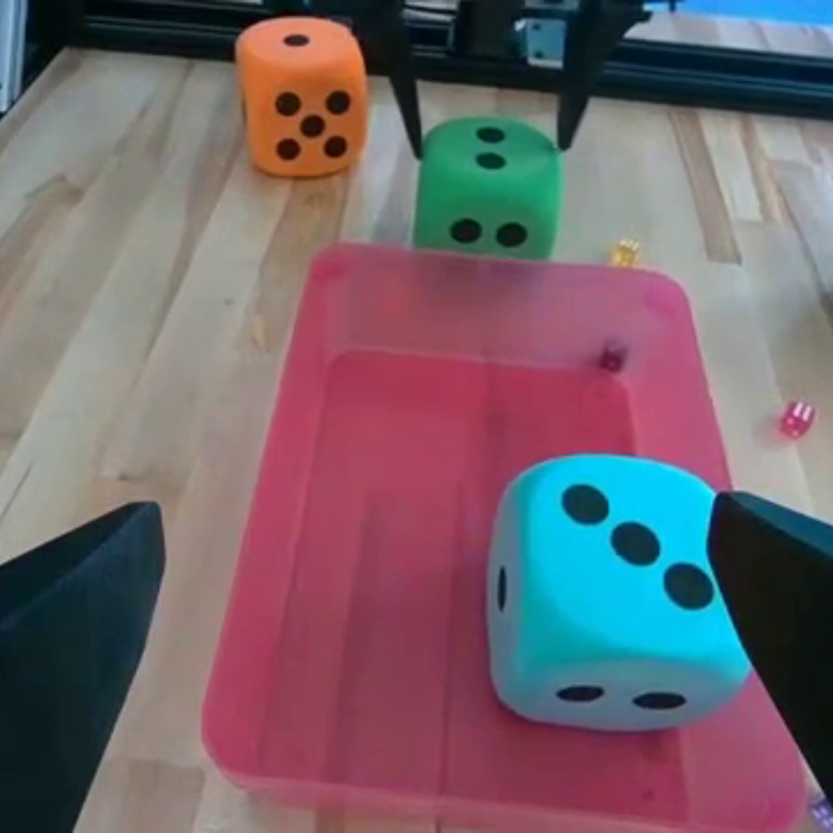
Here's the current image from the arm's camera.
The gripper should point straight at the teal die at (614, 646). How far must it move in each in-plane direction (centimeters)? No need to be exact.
6 cm to the right, 10 cm down.

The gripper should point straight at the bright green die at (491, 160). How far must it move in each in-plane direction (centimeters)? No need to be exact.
5 cm to the right, 4 cm up.

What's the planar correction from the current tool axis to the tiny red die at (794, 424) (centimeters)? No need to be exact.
21 cm to the right, 9 cm down.

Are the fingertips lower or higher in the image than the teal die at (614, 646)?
Higher.

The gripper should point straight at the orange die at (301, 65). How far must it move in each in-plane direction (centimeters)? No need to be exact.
6 cm to the left, 9 cm up.

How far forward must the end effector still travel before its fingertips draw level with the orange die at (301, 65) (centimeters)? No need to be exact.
43 cm.

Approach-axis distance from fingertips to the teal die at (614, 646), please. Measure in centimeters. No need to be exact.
10 cm.

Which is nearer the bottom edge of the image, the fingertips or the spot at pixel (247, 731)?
The spot at pixel (247, 731).

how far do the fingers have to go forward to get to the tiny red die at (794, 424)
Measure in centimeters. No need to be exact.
27 cm.

